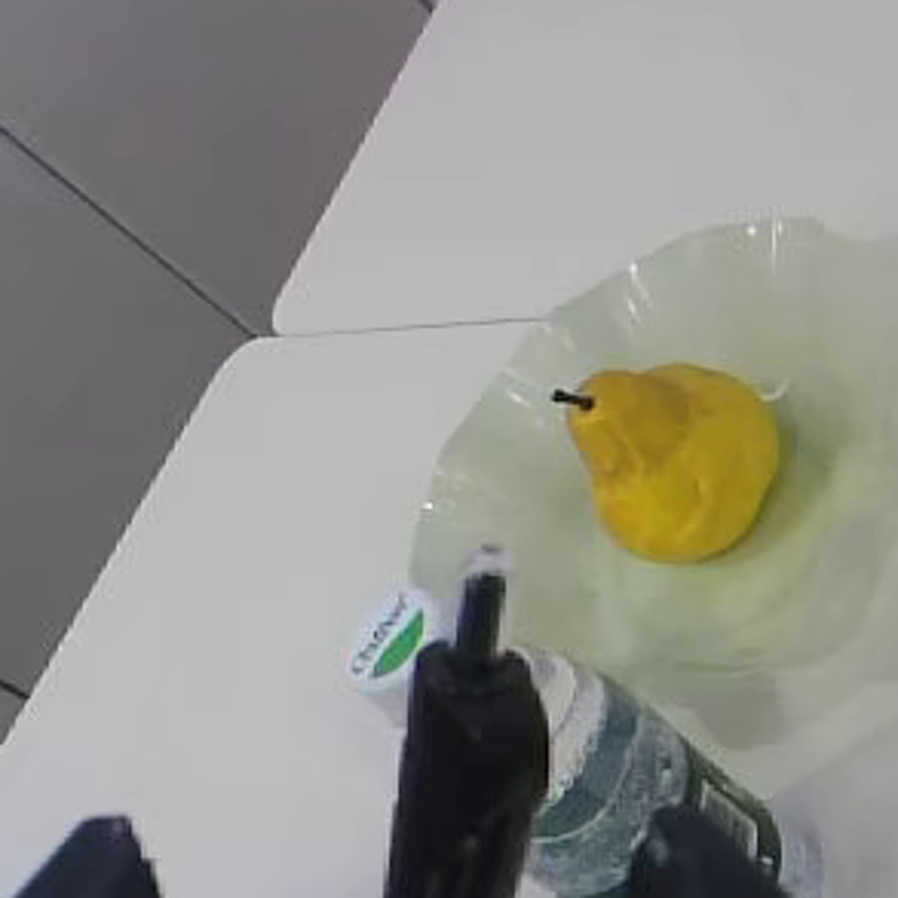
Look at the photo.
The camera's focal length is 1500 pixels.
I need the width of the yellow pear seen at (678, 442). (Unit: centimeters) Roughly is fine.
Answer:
7
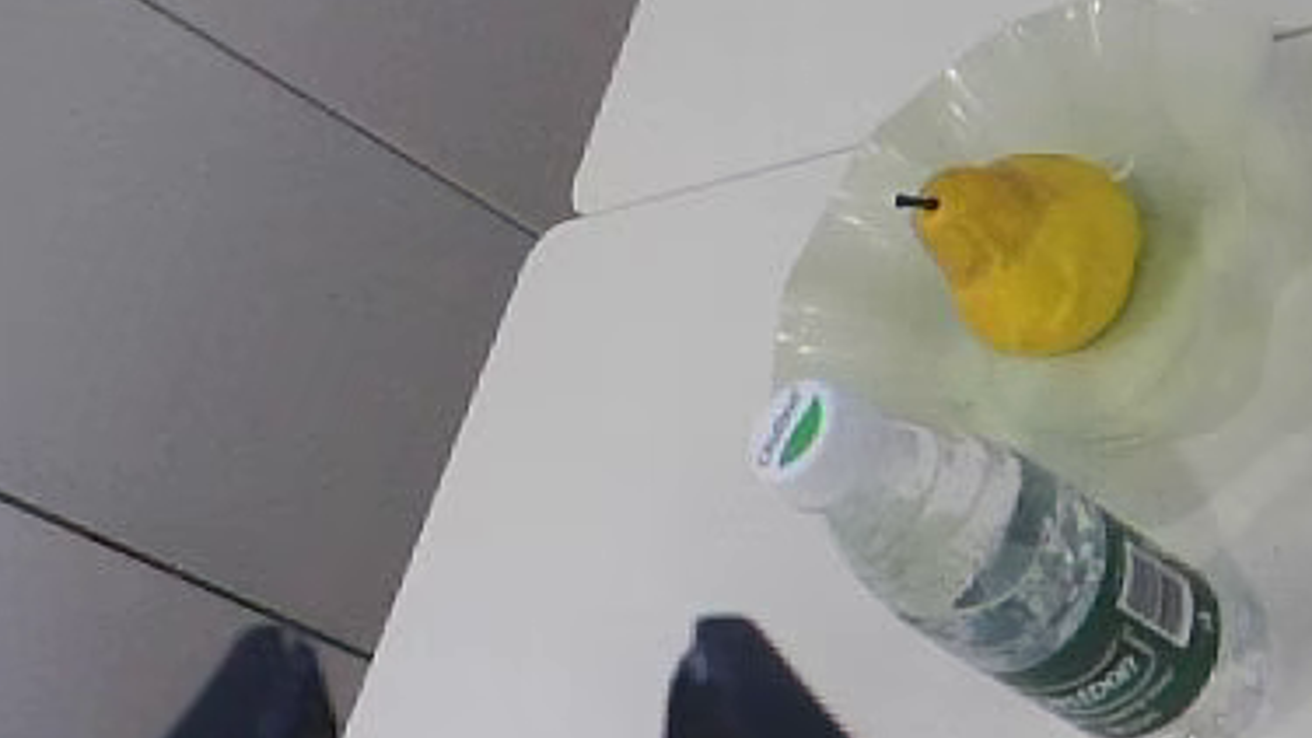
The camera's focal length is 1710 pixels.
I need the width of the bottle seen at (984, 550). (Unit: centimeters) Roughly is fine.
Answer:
6
